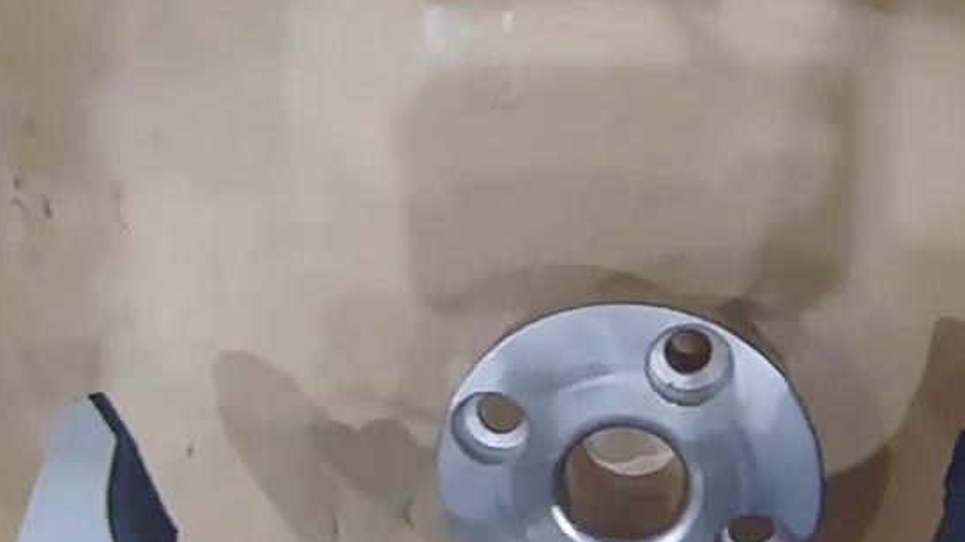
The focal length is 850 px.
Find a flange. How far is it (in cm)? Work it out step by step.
Location: (630, 466)
Endpoints: (439, 476), (820, 476)
Apparent span = 820 - 439 = 381 px
Actual span: about 5.4 cm
Depth = focal length * actual span / apparent span = 850 * 5.4 / 381 = 12.0 cm
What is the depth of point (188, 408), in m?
0.150
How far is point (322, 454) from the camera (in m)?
0.149
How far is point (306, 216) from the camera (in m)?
0.136
